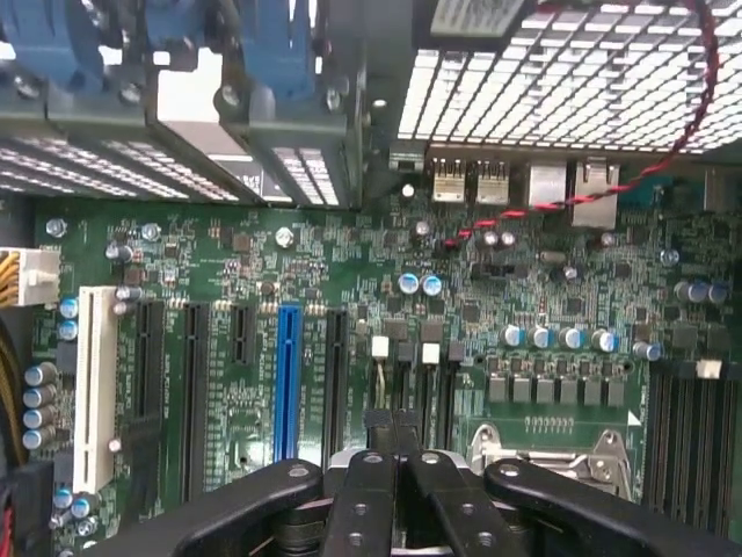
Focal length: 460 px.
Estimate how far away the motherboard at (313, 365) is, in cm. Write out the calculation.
Real size ≈ 29.6 cm
Endpoints: (58, 374), (729, 353)
Size in the image = √((729 - 58)² + (374 - 353)²) = 671 px
Depth = focal length × real size / size in the image = 460 × 29.6 / 671 = 20.3 cm
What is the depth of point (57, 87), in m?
0.089
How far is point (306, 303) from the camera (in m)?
0.201
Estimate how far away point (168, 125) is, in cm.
9.7
